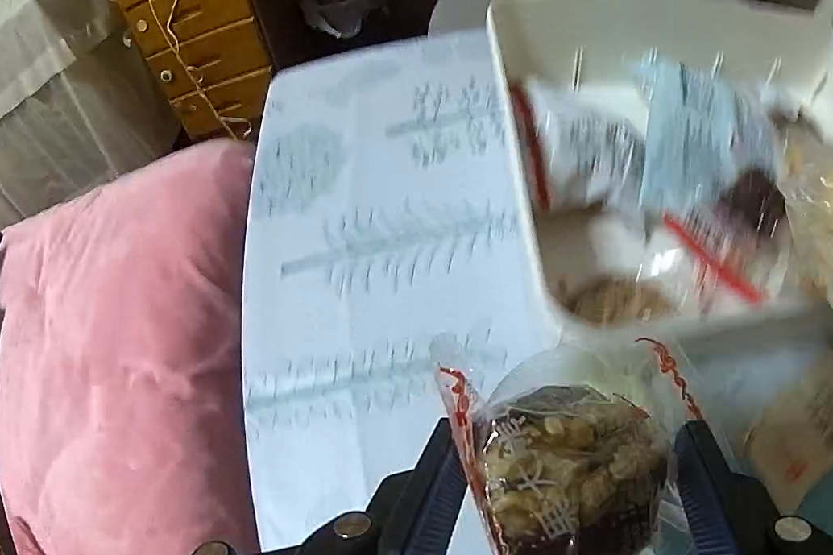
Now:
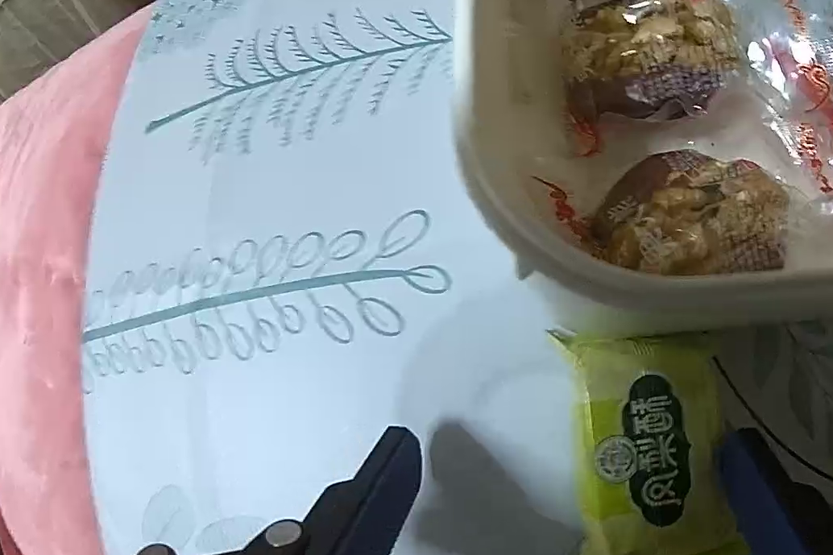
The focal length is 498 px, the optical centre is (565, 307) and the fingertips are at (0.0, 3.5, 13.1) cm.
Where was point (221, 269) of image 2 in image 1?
[366, 357]
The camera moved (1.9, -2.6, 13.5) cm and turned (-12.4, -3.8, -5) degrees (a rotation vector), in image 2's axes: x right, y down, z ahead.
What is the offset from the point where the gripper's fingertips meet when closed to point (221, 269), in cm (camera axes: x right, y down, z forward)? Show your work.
In image 1: (366, 357)
Lens distortion: too large to triangulate
Estimated depth ≈ 13.5 cm
Right of the camera ≈ -11.3 cm
Down from the camera ≈ -1.3 cm
Offset = (right, down, depth) - fingertips = (-11.3, -1.3, 13.5) - (0.0, 3.5, 13.1) = (-11.3, -4.8, 0.4) cm
Between the fingers? no
